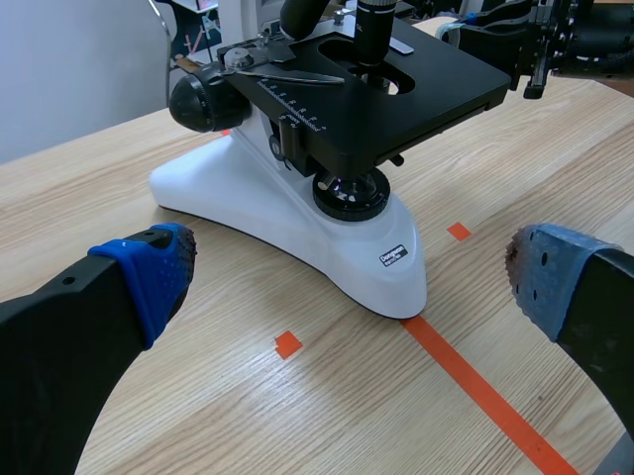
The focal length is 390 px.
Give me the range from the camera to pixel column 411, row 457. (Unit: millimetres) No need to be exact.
272 mm

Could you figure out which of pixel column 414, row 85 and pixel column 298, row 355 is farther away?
Pixel column 298, row 355

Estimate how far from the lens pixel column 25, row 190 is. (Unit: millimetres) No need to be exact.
431 mm

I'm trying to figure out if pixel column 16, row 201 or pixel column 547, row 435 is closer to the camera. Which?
Pixel column 547, row 435

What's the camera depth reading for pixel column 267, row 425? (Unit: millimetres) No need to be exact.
284 mm

